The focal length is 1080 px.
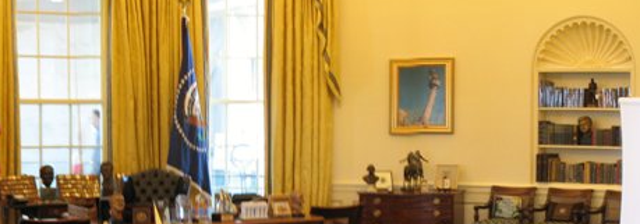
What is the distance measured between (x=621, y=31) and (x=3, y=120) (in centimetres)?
559

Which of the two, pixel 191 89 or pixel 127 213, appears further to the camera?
pixel 191 89

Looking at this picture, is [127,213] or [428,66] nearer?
[127,213]

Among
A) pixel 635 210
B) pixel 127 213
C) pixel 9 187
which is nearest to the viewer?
pixel 635 210

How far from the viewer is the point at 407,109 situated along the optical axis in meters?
10.7

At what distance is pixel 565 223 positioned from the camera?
9.87 m

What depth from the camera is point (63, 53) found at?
1012cm

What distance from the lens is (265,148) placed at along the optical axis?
1074 centimetres

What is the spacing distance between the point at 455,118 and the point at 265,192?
77.5 inches

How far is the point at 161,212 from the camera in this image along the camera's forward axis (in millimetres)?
7316

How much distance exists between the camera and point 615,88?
10.3 metres

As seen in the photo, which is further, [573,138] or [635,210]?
[573,138]

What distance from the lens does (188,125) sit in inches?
392

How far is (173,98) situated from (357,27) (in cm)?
194

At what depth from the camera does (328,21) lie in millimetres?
10596

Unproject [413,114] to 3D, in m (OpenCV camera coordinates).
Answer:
(0.89, 0.03, 10.66)

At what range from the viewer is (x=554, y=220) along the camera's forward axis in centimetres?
996

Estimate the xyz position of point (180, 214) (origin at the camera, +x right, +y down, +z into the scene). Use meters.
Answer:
(-0.94, 0.70, 7.27)

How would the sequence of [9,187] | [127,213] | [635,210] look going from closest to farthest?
1. [635,210]
2. [127,213]
3. [9,187]

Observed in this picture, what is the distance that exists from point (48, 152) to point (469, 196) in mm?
4035

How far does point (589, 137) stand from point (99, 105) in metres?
4.56

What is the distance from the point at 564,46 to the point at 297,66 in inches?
97.3

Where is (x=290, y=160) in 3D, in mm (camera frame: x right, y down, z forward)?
(-289, 477, 10633)
